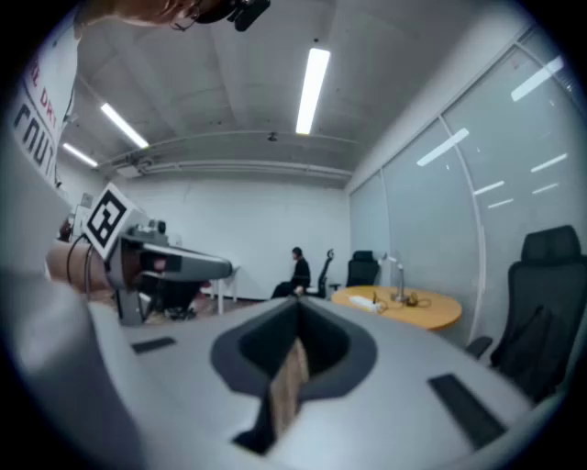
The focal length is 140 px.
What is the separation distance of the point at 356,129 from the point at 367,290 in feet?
10.033

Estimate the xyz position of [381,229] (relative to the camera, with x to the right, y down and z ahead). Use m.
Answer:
(1.233, -0.014, 1.834)

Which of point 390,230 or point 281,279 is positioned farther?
point 281,279

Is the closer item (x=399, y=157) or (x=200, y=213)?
(x=399, y=157)

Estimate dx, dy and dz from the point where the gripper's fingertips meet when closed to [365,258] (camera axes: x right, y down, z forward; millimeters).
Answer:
(1055, 381, 1847)

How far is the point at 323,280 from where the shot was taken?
7.209 feet

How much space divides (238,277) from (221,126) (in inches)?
134.72

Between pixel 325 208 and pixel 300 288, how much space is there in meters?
1.800

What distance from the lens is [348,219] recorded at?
2.921 metres

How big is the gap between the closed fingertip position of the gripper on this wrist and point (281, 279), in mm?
2782

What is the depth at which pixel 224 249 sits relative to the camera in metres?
2.682

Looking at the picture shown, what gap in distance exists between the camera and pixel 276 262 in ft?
9.024

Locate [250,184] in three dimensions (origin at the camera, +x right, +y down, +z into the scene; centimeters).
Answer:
(-105.5, -105.4, 298.0)

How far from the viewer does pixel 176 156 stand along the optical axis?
9.140ft

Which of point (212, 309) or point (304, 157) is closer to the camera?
point (212, 309)

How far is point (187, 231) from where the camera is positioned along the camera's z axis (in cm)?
264.5

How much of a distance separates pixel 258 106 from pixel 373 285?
12.587 feet

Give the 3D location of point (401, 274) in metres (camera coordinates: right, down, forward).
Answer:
(0.791, 0.334, 0.871)

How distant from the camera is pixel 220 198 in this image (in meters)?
2.851

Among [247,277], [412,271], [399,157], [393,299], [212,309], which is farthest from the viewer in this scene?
[247,277]

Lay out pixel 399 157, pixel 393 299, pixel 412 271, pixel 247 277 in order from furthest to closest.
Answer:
pixel 247 277 > pixel 399 157 > pixel 412 271 > pixel 393 299

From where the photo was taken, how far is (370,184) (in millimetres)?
2126

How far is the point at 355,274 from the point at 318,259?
942 millimetres

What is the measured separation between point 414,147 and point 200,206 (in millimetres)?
3948

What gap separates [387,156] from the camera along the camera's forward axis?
5.368 ft

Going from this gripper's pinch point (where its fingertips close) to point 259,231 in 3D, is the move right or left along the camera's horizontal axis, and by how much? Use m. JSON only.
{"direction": "left", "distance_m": 0.785}

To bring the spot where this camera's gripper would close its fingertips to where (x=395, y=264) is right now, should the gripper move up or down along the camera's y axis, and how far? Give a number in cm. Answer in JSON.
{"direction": "down", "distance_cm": 38.4}
